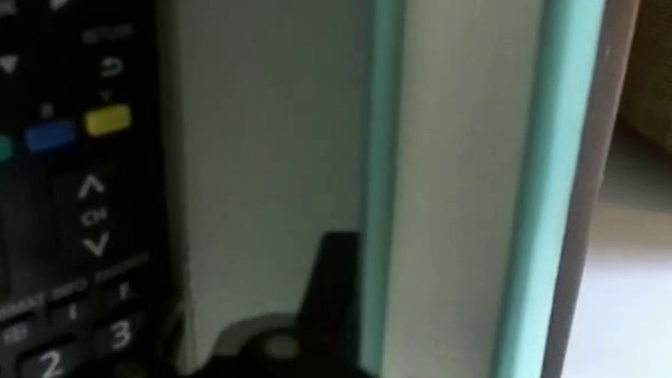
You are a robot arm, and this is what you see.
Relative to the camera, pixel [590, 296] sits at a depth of 48 centimetres.
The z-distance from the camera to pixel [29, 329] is 16 centimetres.
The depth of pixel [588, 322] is 46 centimetres.
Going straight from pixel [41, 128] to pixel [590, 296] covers 39 centimetres.
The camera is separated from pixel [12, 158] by 15 centimetres.
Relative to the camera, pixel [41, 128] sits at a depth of 15 centimetres.
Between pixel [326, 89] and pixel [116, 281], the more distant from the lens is pixel [326, 89].
